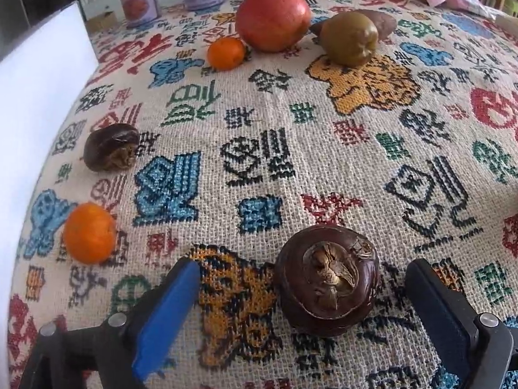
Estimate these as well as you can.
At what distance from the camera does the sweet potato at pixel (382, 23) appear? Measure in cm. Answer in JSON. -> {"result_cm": 22.6}
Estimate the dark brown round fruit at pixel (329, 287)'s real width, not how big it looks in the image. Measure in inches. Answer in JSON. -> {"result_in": 1.5}
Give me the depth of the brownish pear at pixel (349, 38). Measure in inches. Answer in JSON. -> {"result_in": 7.7}
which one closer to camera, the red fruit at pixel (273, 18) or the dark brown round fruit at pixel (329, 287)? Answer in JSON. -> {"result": "dark brown round fruit"}
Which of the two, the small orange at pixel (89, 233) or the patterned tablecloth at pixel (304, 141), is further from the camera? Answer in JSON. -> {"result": "patterned tablecloth"}
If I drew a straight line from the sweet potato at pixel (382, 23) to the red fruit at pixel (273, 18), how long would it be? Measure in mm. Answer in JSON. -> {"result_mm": 108}
